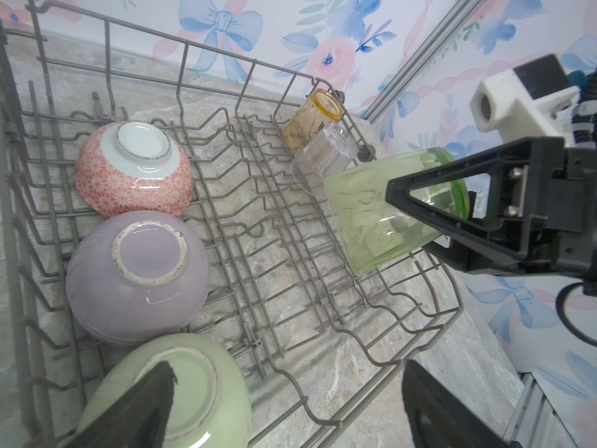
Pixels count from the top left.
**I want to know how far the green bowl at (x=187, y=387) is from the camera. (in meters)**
0.152 meters

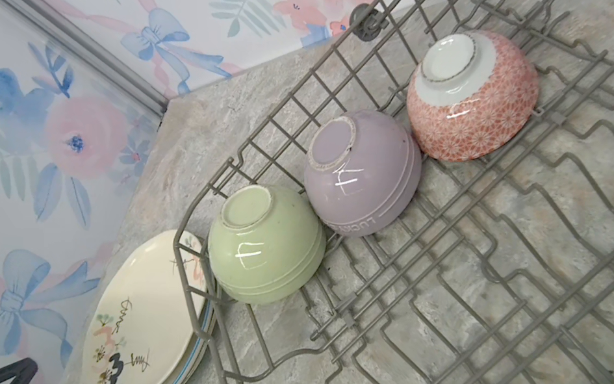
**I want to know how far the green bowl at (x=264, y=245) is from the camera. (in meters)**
0.379 meters

